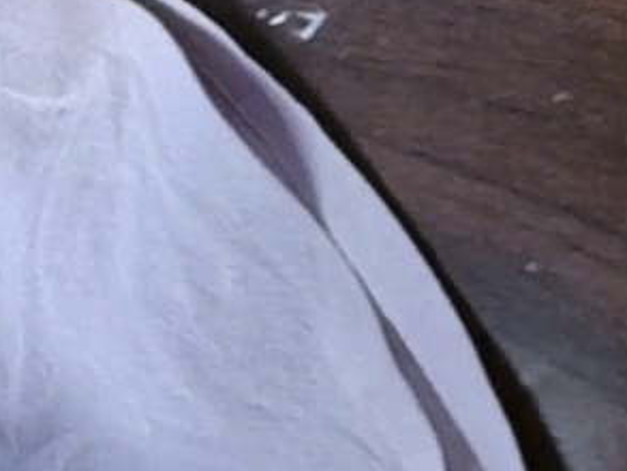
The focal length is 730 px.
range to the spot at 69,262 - 12.5 cm
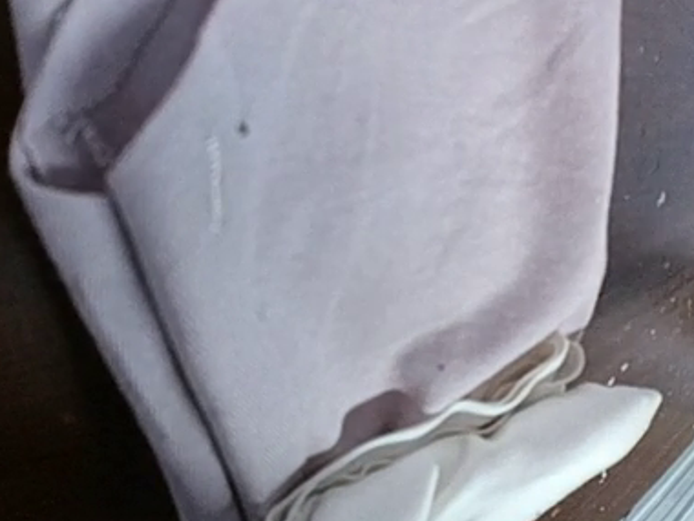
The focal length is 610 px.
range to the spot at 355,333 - 8.8 cm
